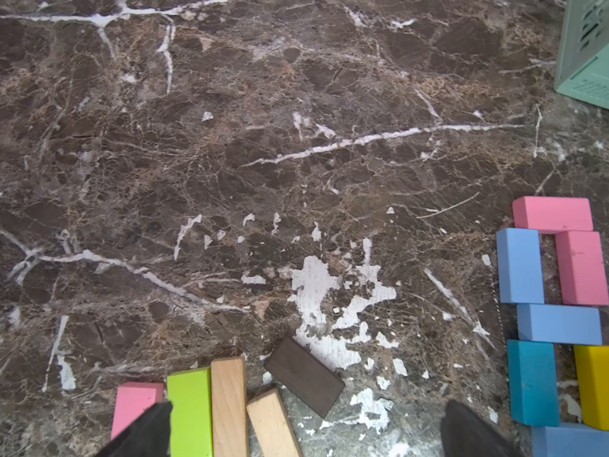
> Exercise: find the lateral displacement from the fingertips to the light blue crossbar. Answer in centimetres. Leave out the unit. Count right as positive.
+21.3
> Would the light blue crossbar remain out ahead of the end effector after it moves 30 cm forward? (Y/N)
N.
